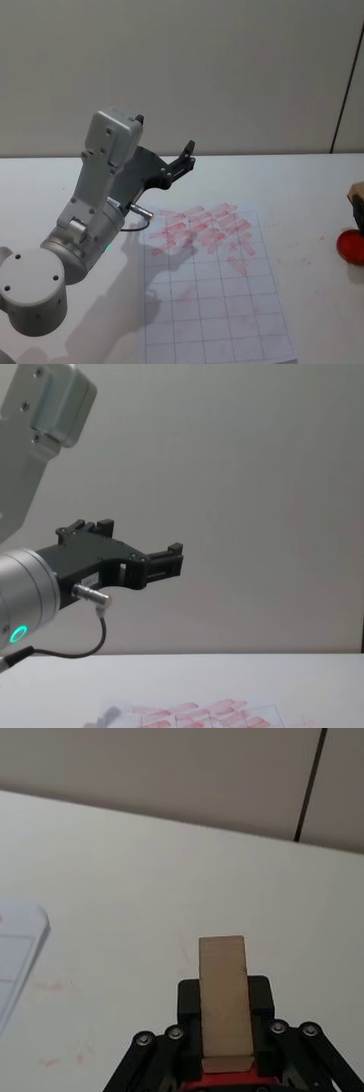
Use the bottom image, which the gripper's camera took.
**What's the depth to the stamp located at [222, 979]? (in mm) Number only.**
161

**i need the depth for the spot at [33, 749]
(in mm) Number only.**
427

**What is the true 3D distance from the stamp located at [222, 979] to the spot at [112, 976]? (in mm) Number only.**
171

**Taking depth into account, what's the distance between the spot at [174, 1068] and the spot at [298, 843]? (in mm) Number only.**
326

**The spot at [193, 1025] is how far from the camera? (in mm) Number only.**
155

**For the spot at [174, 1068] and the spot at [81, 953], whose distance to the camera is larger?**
spot at [81, 953]

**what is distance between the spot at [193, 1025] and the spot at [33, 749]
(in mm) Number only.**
363

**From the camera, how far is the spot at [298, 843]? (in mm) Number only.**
426

